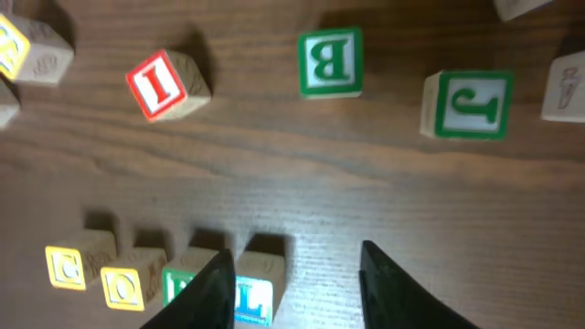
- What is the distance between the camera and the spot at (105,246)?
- 21.9 cm
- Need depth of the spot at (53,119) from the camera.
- 22.0 cm
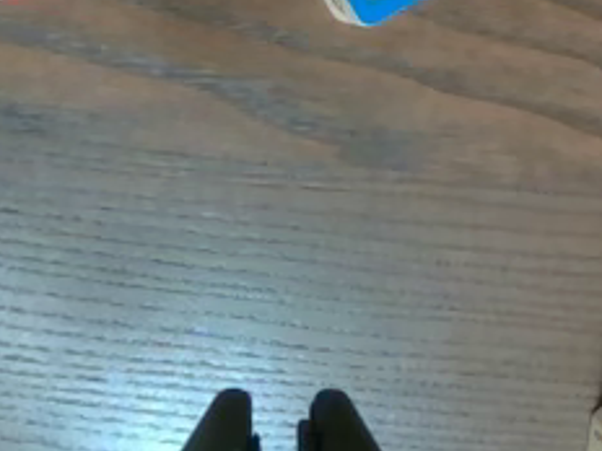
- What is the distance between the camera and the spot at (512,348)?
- 21.9 cm
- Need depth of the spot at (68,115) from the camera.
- 18.8 cm
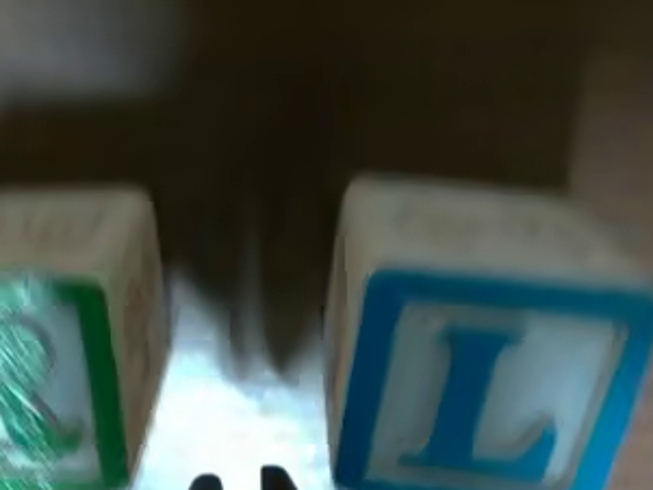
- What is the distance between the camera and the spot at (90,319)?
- 7.1 cm
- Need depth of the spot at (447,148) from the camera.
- 9.8 cm
